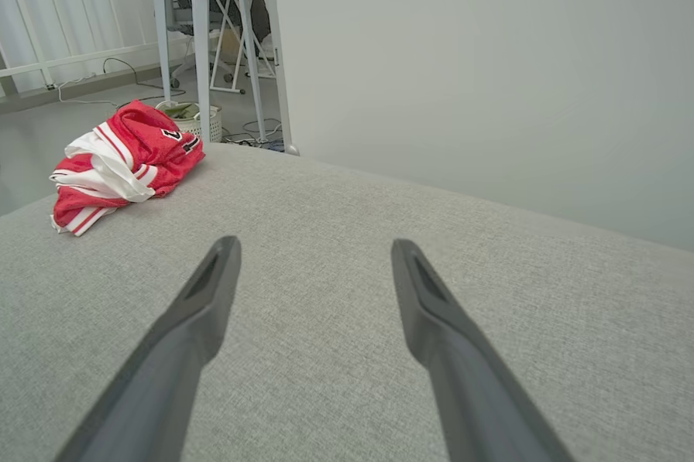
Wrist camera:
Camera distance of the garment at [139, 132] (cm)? 44.0 centimetres
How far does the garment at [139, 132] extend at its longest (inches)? 6.6 inches
